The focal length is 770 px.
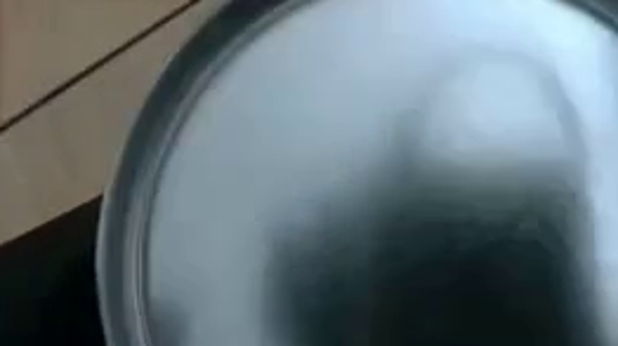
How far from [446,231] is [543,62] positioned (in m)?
0.022

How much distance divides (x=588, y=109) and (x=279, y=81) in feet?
0.112

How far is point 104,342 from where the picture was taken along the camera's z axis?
83 millimetres

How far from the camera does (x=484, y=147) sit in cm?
8.2

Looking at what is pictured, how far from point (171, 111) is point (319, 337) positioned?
0.095 feet

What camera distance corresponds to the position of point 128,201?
3.26 inches

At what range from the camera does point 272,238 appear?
0.272 ft

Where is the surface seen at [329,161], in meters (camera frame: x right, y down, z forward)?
(0.002, -0.001, 0.084)

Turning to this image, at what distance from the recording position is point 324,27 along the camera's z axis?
0.086 m

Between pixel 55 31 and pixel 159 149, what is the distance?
6.54 inches

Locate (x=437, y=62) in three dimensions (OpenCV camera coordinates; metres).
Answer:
(0.014, -0.012, 0.083)

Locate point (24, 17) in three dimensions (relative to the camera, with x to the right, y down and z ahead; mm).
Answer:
(-86, -48, 236)

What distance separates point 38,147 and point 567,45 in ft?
0.586

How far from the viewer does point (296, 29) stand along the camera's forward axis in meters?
0.086

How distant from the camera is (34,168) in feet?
0.736

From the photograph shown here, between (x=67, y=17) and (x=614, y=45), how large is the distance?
190 millimetres

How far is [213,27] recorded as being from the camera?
0.281ft

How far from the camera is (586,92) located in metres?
0.081
